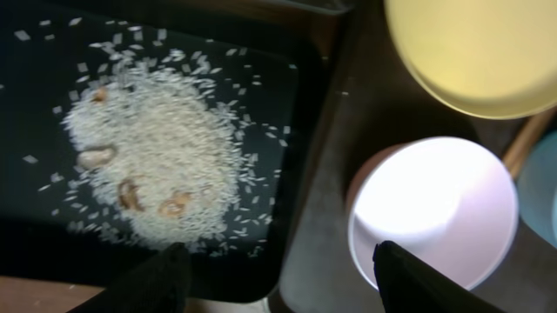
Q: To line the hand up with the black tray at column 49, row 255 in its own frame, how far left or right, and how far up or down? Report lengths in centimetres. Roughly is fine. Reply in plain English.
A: Move 17 cm left and 8 cm down.
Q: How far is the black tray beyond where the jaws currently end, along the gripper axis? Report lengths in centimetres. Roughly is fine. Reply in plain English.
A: Approximately 8 cm.
